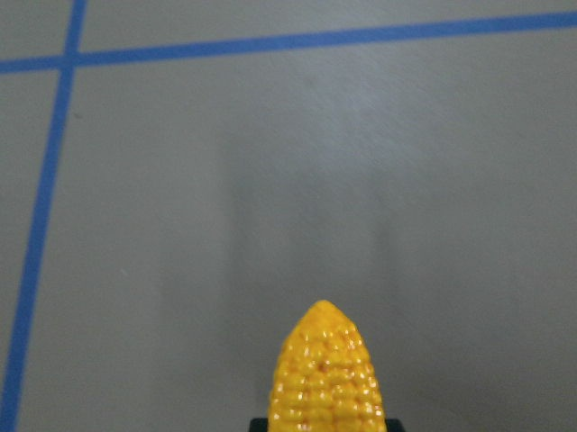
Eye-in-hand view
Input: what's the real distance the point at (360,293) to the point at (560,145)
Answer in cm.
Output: ~12.7 centimetres
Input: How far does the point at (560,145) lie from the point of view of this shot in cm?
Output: ~20.9 centimetres
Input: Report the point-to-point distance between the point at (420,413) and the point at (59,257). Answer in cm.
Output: ~19.4 centimetres
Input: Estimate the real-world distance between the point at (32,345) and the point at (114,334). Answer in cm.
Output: ~4.3 centimetres
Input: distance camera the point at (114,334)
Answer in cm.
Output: ~20.6 centimetres
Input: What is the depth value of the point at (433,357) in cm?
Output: ~18.5 centimetres
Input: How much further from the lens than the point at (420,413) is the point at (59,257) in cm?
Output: ~4.2 centimetres
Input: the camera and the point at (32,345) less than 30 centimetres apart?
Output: yes
